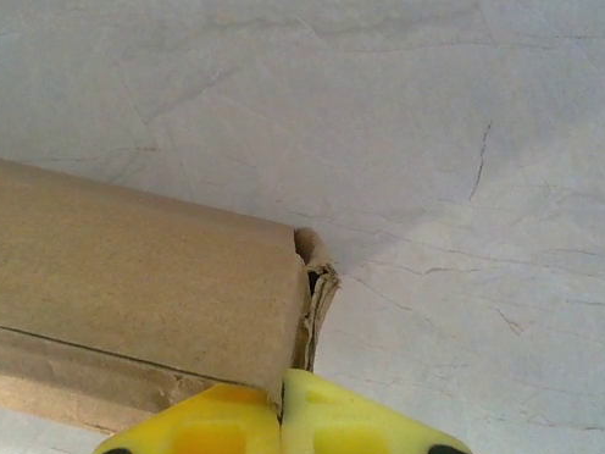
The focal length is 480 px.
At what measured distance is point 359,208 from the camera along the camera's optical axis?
0.271 meters

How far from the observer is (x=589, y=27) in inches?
10.58

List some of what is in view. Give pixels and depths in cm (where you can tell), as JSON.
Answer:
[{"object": "table", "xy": [472, 104], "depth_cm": 27.0}, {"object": "paper box", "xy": [81, 275]}]

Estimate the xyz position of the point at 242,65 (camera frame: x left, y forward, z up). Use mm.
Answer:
(35, 276, 95)

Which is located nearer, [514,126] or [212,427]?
[212,427]

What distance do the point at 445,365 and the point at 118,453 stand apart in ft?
0.763

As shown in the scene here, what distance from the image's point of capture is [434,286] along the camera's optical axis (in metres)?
0.268

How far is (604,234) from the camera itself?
0.265m

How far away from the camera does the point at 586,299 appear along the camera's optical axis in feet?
0.868

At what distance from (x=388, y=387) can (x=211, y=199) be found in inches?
5.67

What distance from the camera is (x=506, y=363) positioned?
265 mm

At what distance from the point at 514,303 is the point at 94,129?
10.20 inches

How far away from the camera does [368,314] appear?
0.883 feet

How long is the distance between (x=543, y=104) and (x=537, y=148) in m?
0.025

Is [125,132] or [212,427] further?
[125,132]

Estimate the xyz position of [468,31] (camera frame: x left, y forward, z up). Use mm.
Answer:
(-93, 271, 110)

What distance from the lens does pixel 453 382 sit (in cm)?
26.6

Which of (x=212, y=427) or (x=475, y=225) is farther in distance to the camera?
(x=475, y=225)
